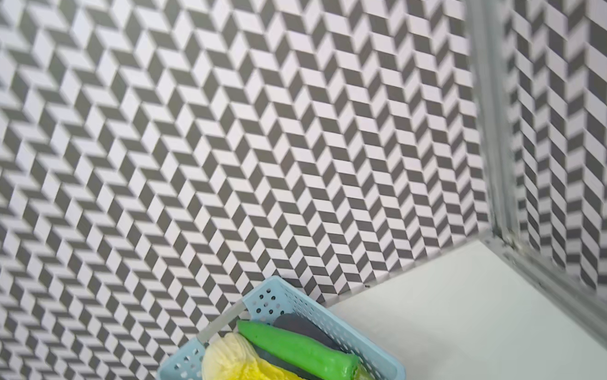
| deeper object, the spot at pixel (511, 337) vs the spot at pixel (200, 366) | the spot at pixel (200, 366) |
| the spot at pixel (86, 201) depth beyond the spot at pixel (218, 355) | 0.057 m |
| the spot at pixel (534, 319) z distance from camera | 0.355 m |
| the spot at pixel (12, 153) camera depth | 0.392 m |
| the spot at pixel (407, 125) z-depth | 0.435 m |
